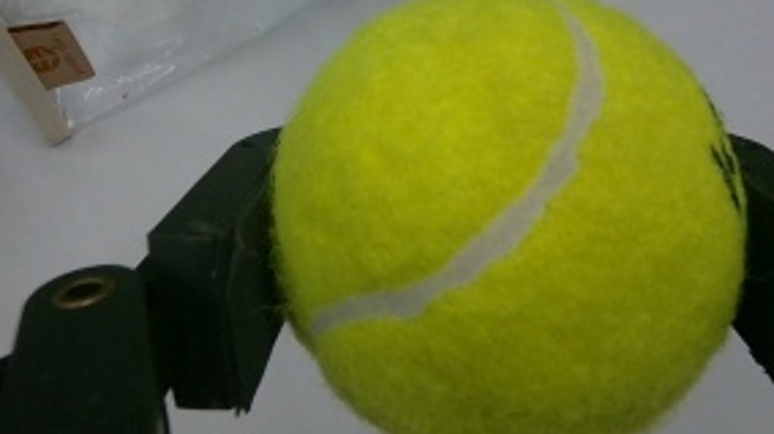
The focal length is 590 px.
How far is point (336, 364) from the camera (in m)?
0.07
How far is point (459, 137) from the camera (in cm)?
6.3
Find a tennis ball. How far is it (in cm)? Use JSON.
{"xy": [511, 195], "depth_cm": 6.1}
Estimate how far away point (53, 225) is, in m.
0.23
